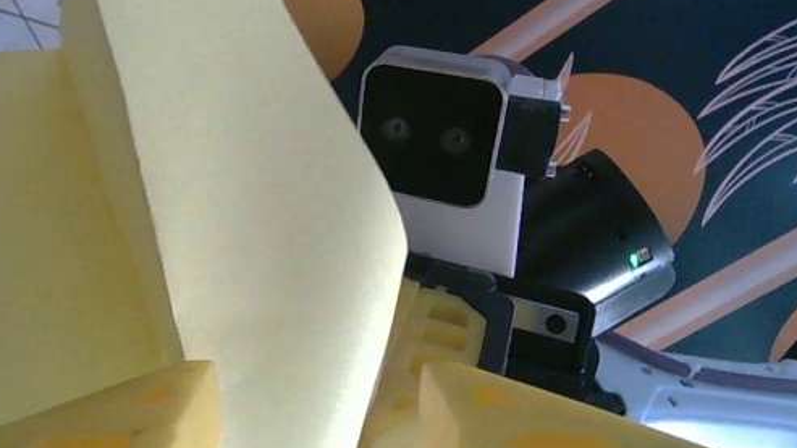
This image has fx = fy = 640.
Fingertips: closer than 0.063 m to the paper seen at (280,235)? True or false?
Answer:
True
